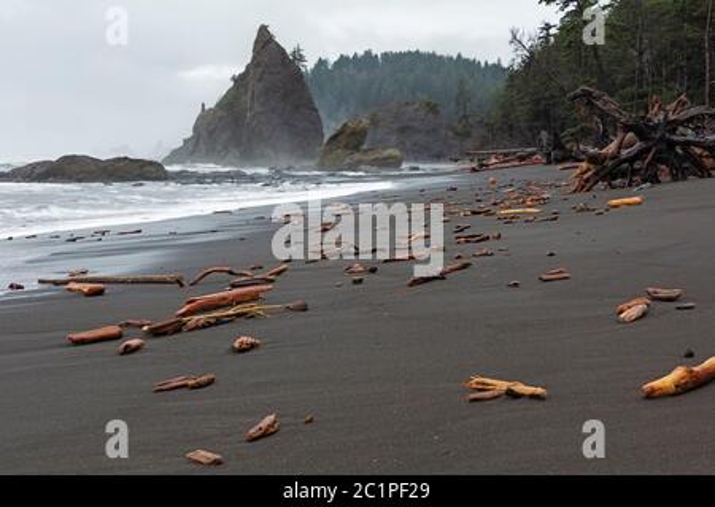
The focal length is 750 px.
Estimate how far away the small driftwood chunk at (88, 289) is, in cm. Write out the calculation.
Edge pixels: (65, 288), (105, 290)
Real span ≈ 31.4 cm
Span in the image = √((105 − 65)² + (290 − 288)²) = 40 px
Distance = focal length × real span ÷ span in the image = 750 × 31.4 ÷ 40 = 588.8 cm
